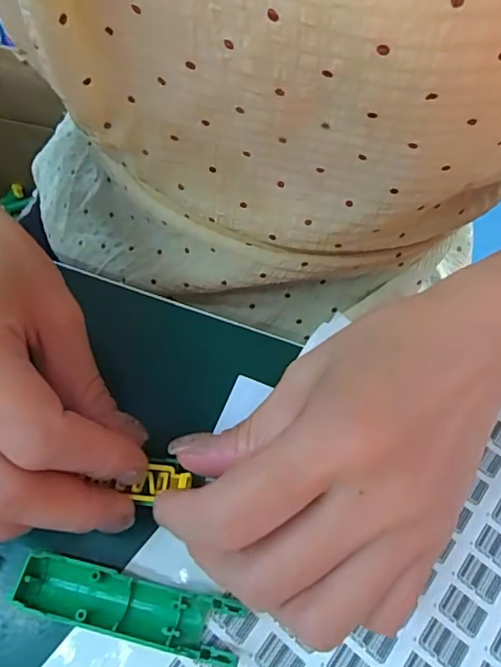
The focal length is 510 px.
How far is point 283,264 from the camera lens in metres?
0.264

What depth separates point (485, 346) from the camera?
16.4 cm

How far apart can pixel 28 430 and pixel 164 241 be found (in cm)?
16.4

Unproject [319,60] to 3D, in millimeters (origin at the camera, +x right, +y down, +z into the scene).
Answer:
(20, -80, 148)

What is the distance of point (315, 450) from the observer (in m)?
0.135

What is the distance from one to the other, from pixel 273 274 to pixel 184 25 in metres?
0.134

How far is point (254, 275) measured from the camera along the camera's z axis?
26.9cm

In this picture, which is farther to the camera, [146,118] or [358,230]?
[358,230]

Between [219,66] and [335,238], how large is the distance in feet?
0.322

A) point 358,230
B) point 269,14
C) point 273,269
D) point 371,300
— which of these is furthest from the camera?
point 371,300

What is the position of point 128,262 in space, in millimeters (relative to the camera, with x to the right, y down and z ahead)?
(-73, -42, 305)

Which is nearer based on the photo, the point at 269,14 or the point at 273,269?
the point at 269,14

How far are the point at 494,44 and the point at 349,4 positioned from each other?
38 mm

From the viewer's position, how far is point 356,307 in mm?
302

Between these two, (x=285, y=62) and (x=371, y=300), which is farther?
(x=371, y=300)

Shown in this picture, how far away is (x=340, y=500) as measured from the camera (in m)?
0.136

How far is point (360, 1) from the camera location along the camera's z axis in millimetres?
127

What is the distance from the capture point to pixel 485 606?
179 mm

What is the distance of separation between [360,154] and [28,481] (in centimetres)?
15.8

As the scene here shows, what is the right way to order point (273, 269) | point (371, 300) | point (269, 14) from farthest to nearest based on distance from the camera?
point (371, 300) → point (273, 269) → point (269, 14)

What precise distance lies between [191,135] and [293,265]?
8.6 cm

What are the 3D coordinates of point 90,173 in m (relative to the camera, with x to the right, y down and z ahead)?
(-0.105, -0.105, 0.332)

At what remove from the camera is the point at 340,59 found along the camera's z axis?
144 mm
